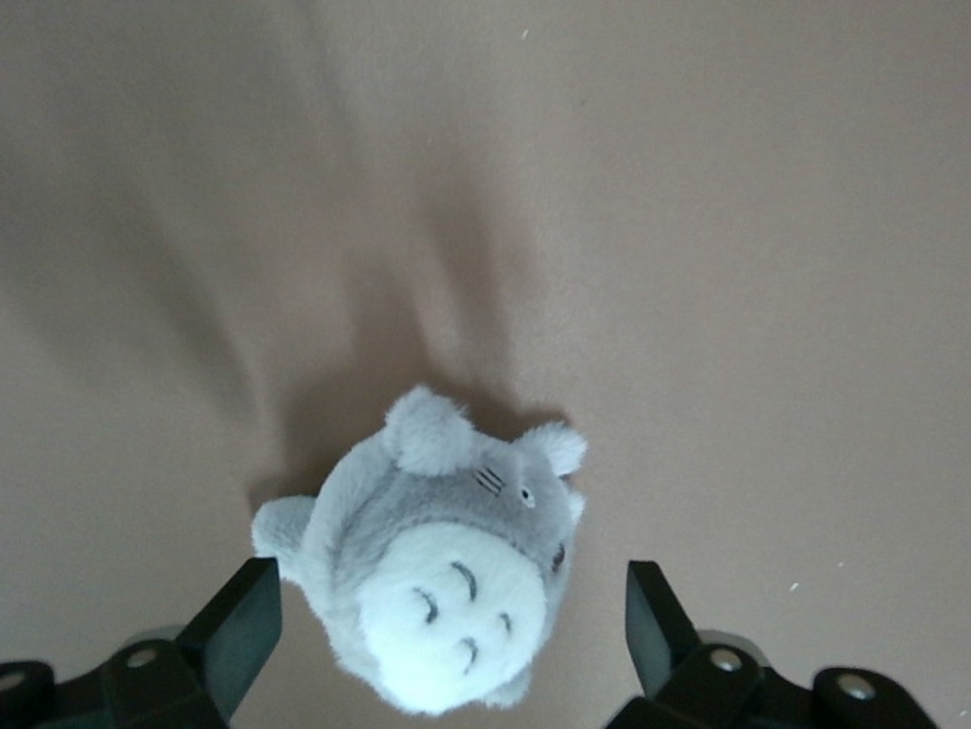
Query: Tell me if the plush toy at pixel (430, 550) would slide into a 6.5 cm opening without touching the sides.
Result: no
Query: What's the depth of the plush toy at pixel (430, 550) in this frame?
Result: 6.1 in
